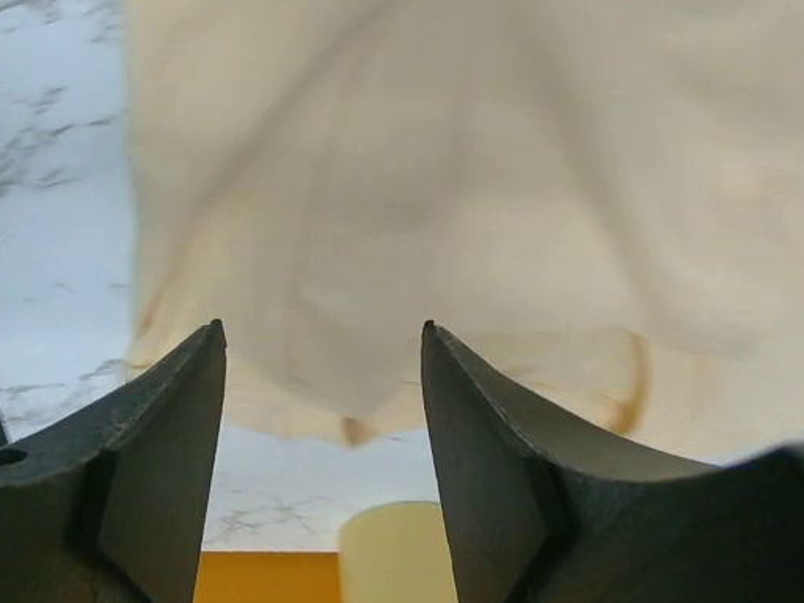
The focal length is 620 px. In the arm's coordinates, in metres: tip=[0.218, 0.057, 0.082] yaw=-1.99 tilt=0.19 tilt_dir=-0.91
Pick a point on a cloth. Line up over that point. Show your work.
Cloth: at (518, 113)
Where the gripper would land: (303, 175)
Gap right in the image: about 0.070 m
Gap up in the image: about 0.020 m
Image right, in the arm's axes = (cos(yaw), sin(yaw)) = (cos(-1.99), sin(-1.99)) = (-0.407, -0.913)
Image up, in the arm's axes = (-sin(yaw), cos(yaw)) = (0.913, -0.407)
Move = gap right * image right + gap up * image up = 0.070 * (-0.407, -0.913) + 0.020 * (0.913, -0.407) = (-0.010, -0.072) m
New position = tip + move = (0.218, 0.057) + (-0.010, -0.072) = (0.208, -0.015) m
Distance to move = sqrt((-0.010)^2 + (-0.072)^2) = 0.073 m
Lined up before the move (within 0.02 m)? 0.073 >= 0.02, so no
